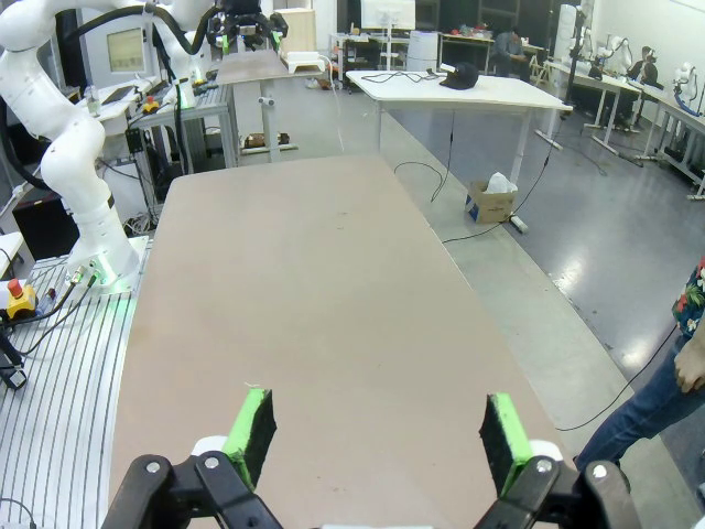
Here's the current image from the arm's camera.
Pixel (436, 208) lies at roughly 2.55 meters from the camera.
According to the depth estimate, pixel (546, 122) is 4.03 meters from the camera.
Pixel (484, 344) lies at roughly 0.59 meters from the camera.
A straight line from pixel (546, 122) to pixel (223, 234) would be 4.47 meters long.
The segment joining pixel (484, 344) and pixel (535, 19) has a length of 6.43 meters.
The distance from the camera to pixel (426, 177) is 2.90 meters.
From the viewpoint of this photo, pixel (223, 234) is 0.81 meters away.
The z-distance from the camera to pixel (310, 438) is 0.48 meters.
